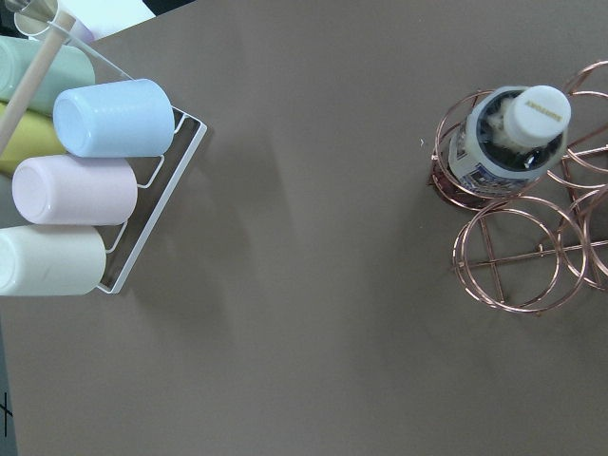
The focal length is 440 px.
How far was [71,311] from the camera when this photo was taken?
533 mm

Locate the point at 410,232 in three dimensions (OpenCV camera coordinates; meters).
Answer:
(0.110, 0.002, 0.456)

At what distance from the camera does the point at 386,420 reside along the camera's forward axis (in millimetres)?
439

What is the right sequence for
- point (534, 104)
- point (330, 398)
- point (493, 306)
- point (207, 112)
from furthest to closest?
point (207, 112) > point (330, 398) > point (493, 306) > point (534, 104)

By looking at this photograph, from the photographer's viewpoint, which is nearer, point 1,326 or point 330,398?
point 330,398

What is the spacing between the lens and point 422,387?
43.5cm

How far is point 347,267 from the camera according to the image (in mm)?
466

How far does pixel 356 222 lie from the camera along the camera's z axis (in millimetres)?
470

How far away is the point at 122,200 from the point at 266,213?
151mm

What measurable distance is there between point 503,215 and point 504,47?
17.6 cm

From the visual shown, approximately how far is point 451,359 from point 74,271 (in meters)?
0.367

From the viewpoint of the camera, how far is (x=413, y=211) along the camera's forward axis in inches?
18.04

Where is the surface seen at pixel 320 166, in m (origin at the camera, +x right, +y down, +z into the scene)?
(0.018, -0.070, 0.487)

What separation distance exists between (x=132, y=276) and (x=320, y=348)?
0.237 meters

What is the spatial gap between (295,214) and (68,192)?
22.1cm

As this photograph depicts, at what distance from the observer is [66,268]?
0.399m

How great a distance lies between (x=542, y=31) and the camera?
45.2 cm

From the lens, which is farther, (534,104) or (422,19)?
(422,19)

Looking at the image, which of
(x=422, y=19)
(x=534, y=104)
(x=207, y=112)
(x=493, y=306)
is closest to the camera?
(x=534, y=104)

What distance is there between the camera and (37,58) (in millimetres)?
379

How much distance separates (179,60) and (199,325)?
322 mm

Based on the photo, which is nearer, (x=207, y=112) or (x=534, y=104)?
(x=534, y=104)

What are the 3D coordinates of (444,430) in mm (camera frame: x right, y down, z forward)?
(135, 193, 426)
